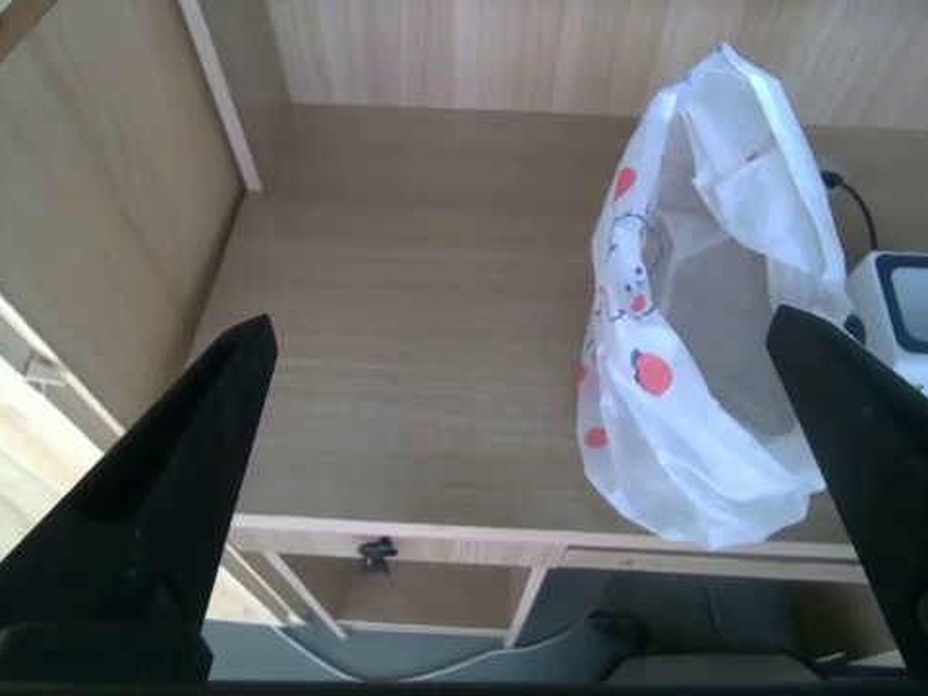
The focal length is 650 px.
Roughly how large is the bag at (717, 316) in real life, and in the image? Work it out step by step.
Actual size ≈ 33.4 cm
Opposite edges: (694, 542), (744, 60)
Size in pixels = √((744 - 694)² + (542 - 60)²) = 485 px
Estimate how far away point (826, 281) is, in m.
0.51
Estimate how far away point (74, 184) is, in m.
0.41
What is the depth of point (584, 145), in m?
0.69
